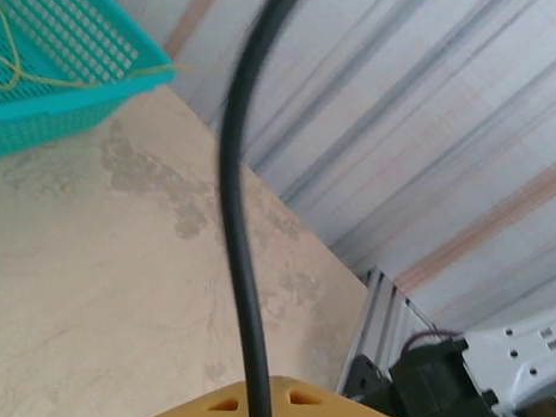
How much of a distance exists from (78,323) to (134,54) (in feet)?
0.955

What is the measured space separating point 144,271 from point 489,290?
0.531m

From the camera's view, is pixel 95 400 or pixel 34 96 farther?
pixel 34 96

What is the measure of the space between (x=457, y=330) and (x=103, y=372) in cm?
59.1

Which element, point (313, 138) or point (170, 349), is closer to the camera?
point (170, 349)

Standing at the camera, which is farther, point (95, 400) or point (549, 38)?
point (549, 38)

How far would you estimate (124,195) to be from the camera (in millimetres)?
477

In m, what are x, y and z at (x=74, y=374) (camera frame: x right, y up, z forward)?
(-0.147, -0.120, 0.325)

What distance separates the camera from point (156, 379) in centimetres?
36.7

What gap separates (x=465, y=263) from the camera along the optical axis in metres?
0.709

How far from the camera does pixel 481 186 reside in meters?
0.663

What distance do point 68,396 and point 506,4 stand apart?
0.627m

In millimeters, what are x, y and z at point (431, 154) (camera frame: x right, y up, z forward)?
(215, 75, 669)

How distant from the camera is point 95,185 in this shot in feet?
1.499

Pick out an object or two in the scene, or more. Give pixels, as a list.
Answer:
- black cable (234, 184)

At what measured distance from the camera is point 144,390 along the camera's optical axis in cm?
35.4

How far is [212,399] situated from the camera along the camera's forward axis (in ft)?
0.260

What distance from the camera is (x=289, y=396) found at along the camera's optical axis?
0.081 m
